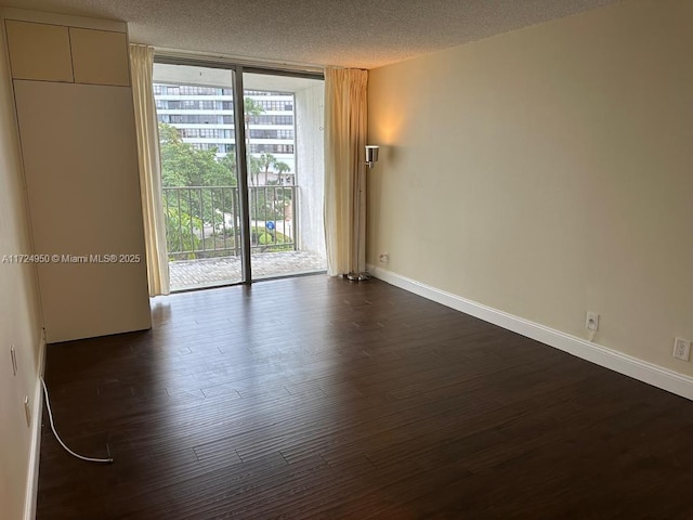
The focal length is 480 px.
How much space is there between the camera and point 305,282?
545 centimetres

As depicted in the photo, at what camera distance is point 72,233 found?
356 cm

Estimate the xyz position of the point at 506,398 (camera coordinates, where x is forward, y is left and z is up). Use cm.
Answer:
(280, -94, -81)

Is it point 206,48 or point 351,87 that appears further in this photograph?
point 351,87

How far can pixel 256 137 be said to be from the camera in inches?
227

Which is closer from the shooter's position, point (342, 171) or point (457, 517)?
point (457, 517)

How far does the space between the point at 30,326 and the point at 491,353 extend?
3.01m

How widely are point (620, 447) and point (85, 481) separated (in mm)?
2477

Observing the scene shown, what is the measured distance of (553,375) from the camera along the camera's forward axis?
10.2 feet

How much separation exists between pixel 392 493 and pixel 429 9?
2848 millimetres

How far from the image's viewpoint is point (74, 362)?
10.8ft

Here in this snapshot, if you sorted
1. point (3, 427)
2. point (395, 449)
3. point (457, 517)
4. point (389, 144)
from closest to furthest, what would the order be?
point (3, 427)
point (457, 517)
point (395, 449)
point (389, 144)

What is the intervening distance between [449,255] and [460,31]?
1.92m

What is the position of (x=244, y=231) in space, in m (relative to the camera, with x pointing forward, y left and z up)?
(5.18, 1.11, 0.31)

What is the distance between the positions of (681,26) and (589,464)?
238 centimetres

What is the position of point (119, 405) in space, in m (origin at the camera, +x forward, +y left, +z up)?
(2.71, 1.29, -0.83)

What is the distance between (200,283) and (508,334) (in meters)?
3.31

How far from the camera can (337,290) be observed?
5109 mm

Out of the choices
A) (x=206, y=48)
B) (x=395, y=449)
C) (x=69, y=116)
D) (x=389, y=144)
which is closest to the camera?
(x=395, y=449)

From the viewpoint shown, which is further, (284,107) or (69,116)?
(284,107)

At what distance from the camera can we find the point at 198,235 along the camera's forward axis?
5961mm

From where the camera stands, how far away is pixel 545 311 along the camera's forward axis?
3.65m

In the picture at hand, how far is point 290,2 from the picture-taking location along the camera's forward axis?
9.73 feet
